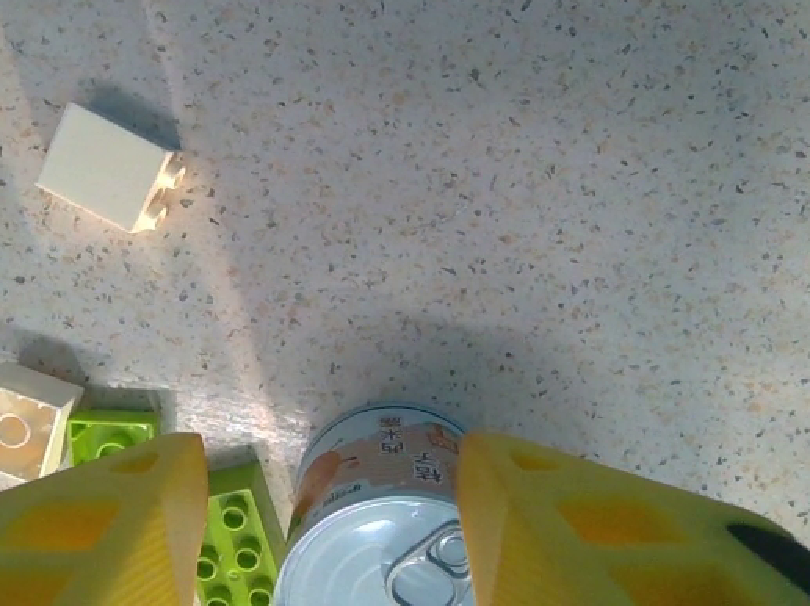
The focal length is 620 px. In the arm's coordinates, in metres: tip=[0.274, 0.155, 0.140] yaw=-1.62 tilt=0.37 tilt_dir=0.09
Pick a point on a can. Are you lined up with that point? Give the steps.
Can: at (390, 544)
Spot straight below the gripper: (347, 297)
Offset right in the picture: about 0.013 m
Offset up in the picture: about -0.057 m
Picture right, in the arm's axes = (cos(yaw), sin(yaw)) = (cos(-1.62), sin(-1.62)) = (-0.049, -0.999)
Picture up, in the arm's axes = (-sin(yaw), cos(yaw)) = (0.999, -0.049)
Move = offset right * picture right + offset up * picture up = 0.013 * (-0.049, -0.999) + (-0.057) * (0.999, -0.049) = (-0.058, -0.010) m
Target = tip + move = (0.274, 0.155) + (-0.058, -0.010) = (0.216, 0.145) m
Distance to move = sqrt((-0.058)^2 + (-0.010)^2) = 0.059 m
Lined up (within 0.02 m)? 0.059 >= 0.02, so no
